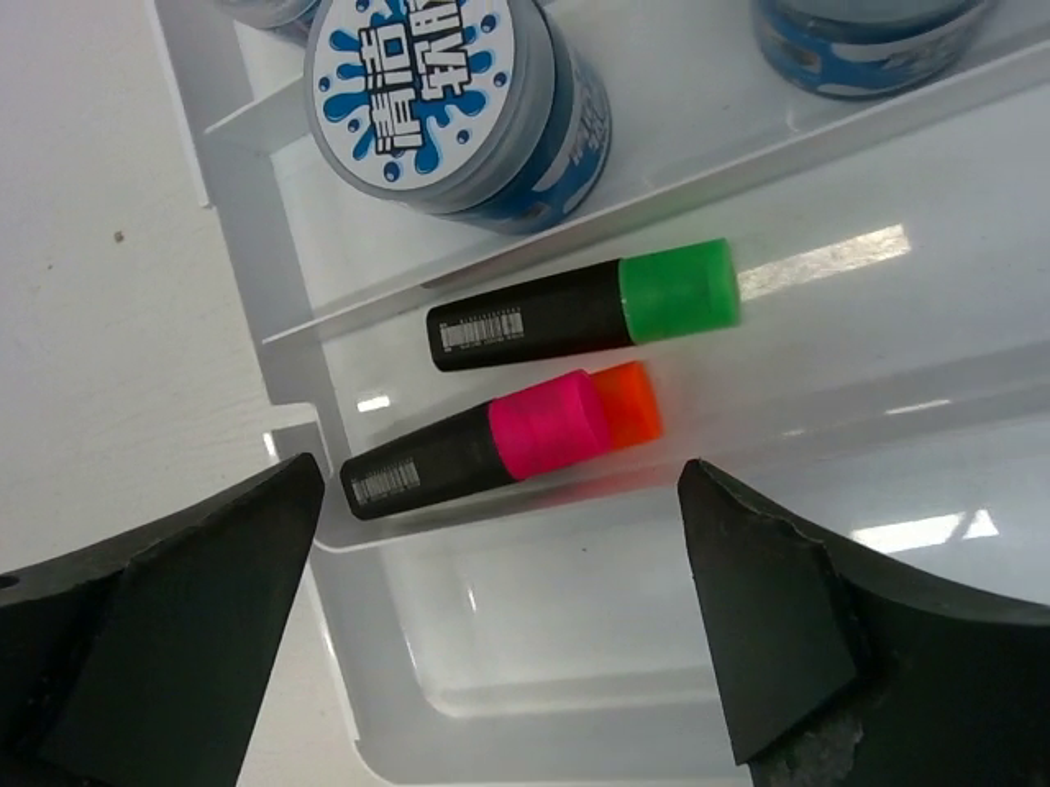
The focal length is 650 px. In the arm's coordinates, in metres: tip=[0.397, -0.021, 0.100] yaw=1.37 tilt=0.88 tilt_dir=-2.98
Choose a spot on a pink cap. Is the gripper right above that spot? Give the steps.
Pink cap: pixel (548, 427)
Going straight down, the gripper lands at: (565, 448)
Offset right in the image: about -0.005 m
Offset up in the image: about 0.006 m
Image right, in the arm's axes = (cos(yaw), sin(yaw)) = (cos(1.37), sin(1.37)) = (0.199, 0.980)
Image up, in the arm's axes = (-sin(yaw), cos(yaw)) = (-0.980, 0.199)
Move = offset right * image right + offset up * image up = -0.005 * (0.199, 0.980) + 0.006 * (-0.980, 0.199) = (-0.007, -0.004) m
Target = tip + move = (0.397, -0.021) + (-0.007, -0.004) = (0.390, -0.025) m
Length of the move = sqrt((-0.007)^2 + (-0.004)^2) = 0.008 m
Lined up (within 0.02 m)? 0.008 < 0.02, so yes
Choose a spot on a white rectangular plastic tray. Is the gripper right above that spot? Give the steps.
White rectangular plastic tray: pixel (515, 630)
Going straight down, the gripper lands at: (565, 448)
Offset right in the image: about -0.033 m
Offset up in the image: about -0.078 m
Image right, in the arm's axes = (cos(yaw), sin(yaw)) = (cos(1.37), sin(1.37)) = (0.199, 0.980)
Image up, in the arm's axes = (-sin(yaw), cos(yaw)) = (-0.980, 0.199)
Move = offset right * image right + offset up * image up = -0.033 * (0.199, 0.980) + (-0.078) * (-0.980, 0.199) = (0.070, -0.048) m
Target = tip + move = (0.397, -0.021) + (0.070, -0.048) = (0.467, -0.069) m
Length of the move = sqrt(0.070^2 + (-0.048)^2) = 0.085 m
Lined up (within 0.02 m)? 0.085 >= 0.02, so no
